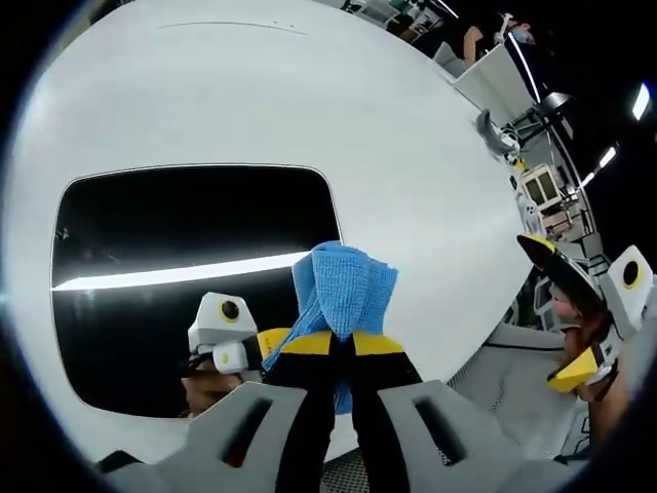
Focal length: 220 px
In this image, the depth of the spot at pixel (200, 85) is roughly 15 centimeters.
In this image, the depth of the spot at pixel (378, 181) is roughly 21 centimeters.
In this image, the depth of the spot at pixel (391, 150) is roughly 24 centimeters.
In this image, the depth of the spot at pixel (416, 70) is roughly 50 centimeters.
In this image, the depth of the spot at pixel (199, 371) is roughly 9 centimeters.
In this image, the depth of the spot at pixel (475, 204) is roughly 32 centimeters.
